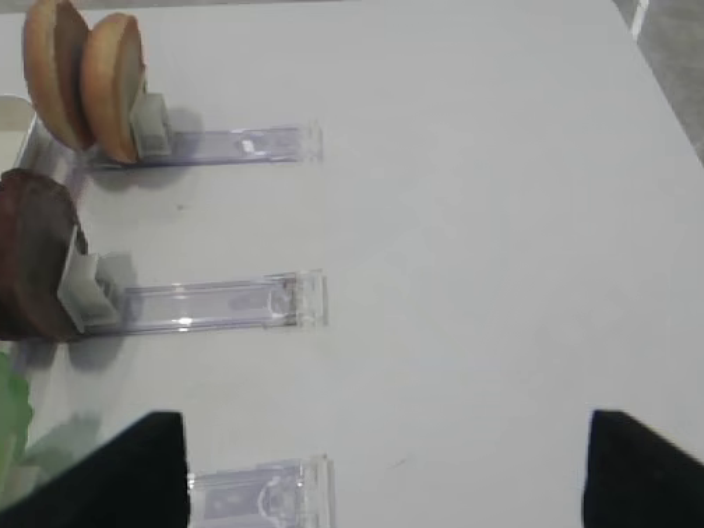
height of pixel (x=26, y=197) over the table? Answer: Its height is 9.2 cm.
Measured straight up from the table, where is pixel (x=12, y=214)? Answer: Its height is 9.3 cm.
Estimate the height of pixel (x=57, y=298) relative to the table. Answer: Its height is 4.1 cm.
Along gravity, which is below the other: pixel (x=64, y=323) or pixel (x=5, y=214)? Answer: It's pixel (x=64, y=323).
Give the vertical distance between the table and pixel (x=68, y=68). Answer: It's 8.4 cm up.
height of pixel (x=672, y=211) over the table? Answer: It's 0.0 cm up.
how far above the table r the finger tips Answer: The drop is 20.8 cm.
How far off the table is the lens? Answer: It's 32.0 cm up.
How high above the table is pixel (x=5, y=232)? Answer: Its height is 9.0 cm.
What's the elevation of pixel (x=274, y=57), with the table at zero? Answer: It's 0.0 cm up.
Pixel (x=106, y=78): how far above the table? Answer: It's 7.7 cm up.
